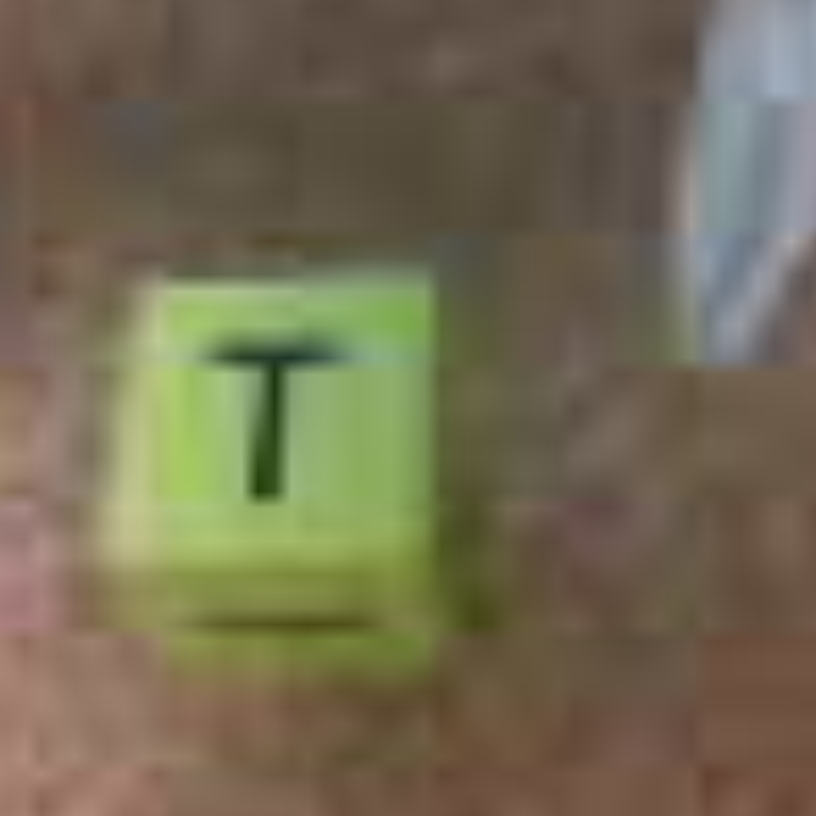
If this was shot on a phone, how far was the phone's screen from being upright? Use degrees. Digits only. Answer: 60
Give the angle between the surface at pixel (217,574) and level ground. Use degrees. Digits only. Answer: 90
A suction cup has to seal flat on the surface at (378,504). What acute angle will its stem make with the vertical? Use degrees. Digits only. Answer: 3
